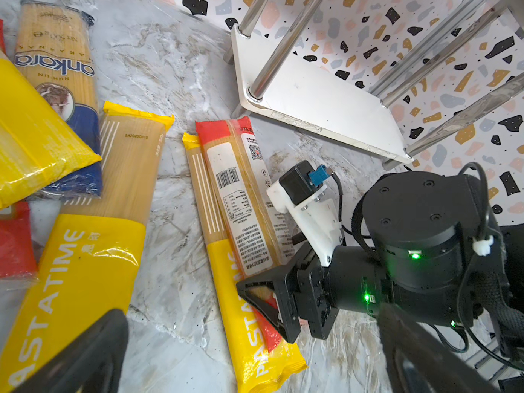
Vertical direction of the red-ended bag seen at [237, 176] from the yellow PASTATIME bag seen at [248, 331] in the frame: up
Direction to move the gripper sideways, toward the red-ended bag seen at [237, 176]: left.
